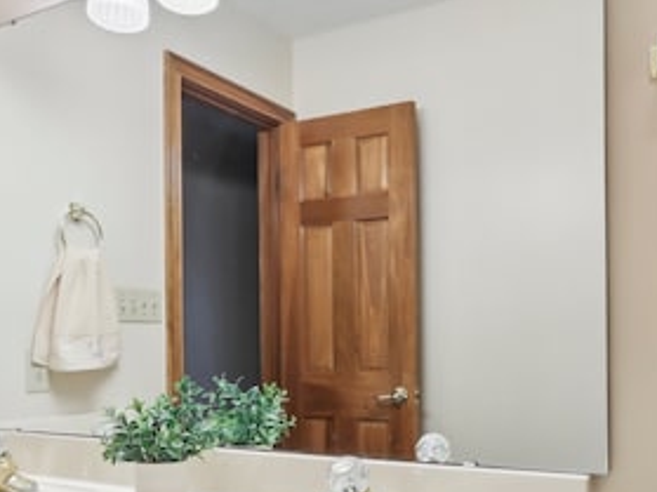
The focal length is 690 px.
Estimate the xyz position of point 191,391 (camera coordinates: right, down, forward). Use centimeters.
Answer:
(-27, 30, 137)

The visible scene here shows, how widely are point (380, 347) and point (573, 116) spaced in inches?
18.9

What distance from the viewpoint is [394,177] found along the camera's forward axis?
4.00ft

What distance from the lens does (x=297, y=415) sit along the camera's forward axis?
1.25 metres

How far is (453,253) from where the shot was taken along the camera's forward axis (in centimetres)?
114

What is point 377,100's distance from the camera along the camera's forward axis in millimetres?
1257

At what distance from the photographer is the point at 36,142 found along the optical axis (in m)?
1.79

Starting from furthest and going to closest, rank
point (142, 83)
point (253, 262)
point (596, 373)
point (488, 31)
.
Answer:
point (142, 83) → point (253, 262) → point (488, 31) → point (596, 373)

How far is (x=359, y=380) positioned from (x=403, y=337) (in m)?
0.11

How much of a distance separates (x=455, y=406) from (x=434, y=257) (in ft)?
0.82

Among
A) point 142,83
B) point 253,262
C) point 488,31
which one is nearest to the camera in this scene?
point 488,31

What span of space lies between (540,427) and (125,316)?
983 mm

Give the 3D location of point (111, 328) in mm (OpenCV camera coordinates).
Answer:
(-497, 198, 1608)

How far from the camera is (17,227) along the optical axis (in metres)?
1.77

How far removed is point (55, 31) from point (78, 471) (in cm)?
104

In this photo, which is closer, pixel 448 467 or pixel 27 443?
pixel 448 467

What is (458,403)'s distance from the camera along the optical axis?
3.60ft

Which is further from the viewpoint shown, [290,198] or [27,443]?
[27,443]

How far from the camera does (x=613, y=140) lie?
1.01m

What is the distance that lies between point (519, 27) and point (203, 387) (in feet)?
2.87

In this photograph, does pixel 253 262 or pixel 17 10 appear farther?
pixel 17 10

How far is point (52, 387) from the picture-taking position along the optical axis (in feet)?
5.47

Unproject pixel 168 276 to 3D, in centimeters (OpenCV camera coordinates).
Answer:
(-34, 7, 150)
